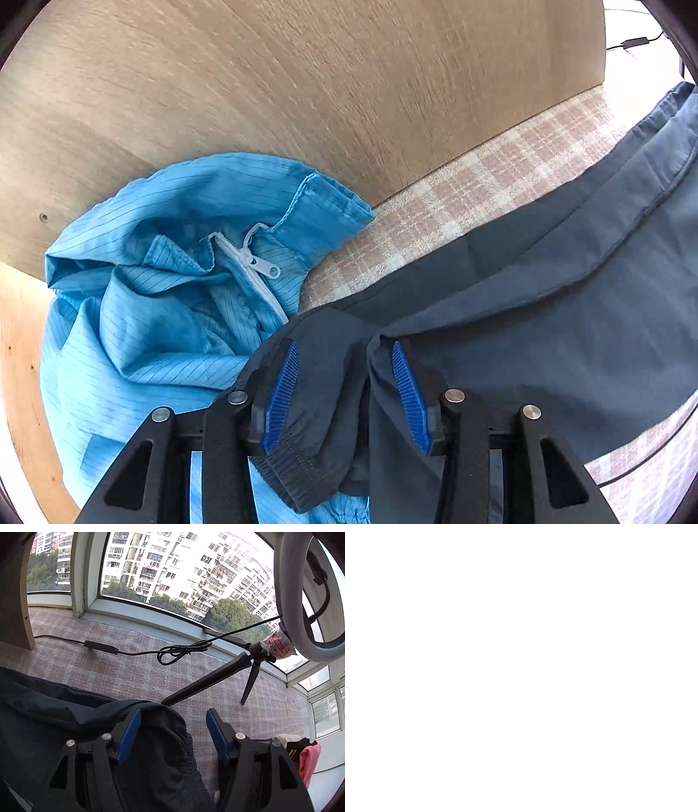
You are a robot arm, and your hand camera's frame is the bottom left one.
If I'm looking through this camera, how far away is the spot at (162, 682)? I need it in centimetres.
around 25.2 centimetres
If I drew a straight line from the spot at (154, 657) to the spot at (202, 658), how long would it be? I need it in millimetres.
around 117 millimetres
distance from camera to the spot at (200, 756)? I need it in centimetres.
around 20.9 centimetres
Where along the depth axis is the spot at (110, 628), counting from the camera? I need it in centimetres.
around 26.4 centimetres
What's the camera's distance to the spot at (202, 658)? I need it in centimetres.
around 31.6 centimetres
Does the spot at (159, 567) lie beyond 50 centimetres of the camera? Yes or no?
no
